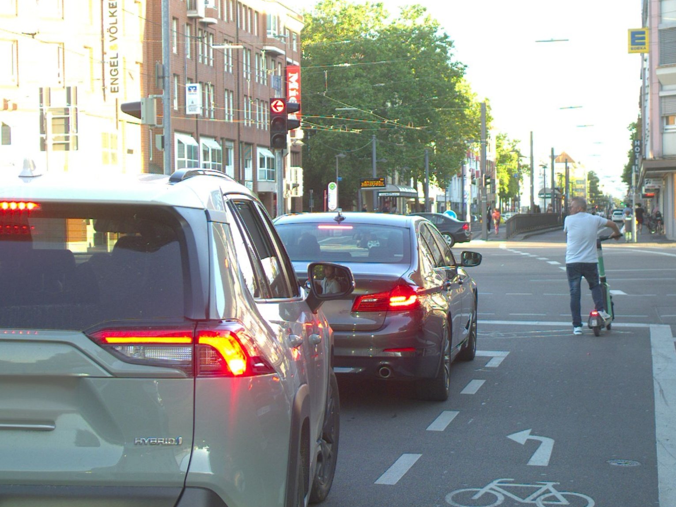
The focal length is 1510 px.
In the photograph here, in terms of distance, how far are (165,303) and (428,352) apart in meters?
6.73

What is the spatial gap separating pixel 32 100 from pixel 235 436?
6831 centimetres

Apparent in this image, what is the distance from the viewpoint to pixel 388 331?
1100 centimetres

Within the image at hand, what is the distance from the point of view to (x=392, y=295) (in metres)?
11.0

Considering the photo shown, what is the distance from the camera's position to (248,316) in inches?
181

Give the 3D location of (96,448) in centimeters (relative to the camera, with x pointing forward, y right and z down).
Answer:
(427, -68, 55)

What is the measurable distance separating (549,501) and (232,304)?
397cm

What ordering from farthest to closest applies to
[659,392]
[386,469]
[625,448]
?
1. [659,392]
2. [625,448]
3. [386,469]

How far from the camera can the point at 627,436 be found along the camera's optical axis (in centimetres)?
1046

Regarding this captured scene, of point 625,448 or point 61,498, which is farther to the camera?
point 625,448

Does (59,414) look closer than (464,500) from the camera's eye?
Yes

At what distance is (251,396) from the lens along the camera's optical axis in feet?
14.5

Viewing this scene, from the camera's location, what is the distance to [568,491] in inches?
330

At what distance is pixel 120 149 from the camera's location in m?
74.7

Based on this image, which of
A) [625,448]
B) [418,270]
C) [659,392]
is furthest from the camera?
[659,392]

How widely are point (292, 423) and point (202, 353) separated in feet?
1.51

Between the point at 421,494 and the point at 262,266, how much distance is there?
3167 millimetres

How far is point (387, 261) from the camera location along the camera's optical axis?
1128cm

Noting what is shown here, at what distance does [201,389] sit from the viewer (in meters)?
4.34

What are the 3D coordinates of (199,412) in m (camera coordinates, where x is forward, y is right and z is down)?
(4.30, -0.39, 0.45)

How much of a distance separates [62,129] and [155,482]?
216 ft

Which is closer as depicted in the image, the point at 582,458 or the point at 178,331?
the point at 178,331

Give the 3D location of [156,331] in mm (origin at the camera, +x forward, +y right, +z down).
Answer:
(4343, -521, 224)
